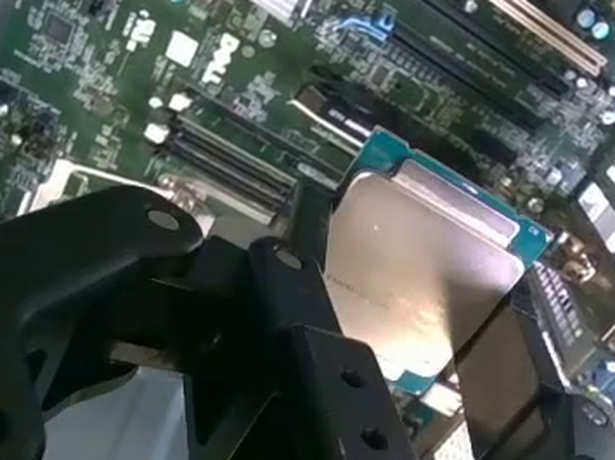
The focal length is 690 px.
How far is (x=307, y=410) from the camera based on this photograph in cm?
7.9

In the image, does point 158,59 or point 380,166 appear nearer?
point 380,166

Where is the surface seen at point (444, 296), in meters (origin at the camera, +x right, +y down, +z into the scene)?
(0.030, 0.015, 0.148)

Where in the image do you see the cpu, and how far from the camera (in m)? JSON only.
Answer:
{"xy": [411, 279], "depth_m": 0.146}

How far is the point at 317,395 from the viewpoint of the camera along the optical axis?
80mm

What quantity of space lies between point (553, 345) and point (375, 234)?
205 millimetres

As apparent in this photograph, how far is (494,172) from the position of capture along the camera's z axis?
36.2 cm

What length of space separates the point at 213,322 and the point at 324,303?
19 millimetres

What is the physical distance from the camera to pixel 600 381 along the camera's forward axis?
276 millimetres

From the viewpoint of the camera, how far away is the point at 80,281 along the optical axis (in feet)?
0.297

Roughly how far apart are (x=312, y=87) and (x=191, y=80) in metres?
0.093

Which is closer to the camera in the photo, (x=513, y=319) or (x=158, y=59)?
(x=513, y=319)

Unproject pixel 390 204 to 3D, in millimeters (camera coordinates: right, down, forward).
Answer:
(17, -5, 138)

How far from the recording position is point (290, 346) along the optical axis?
9.1 cm

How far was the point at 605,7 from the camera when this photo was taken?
0.318 m

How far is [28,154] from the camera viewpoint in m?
0.370

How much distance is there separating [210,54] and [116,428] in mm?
208
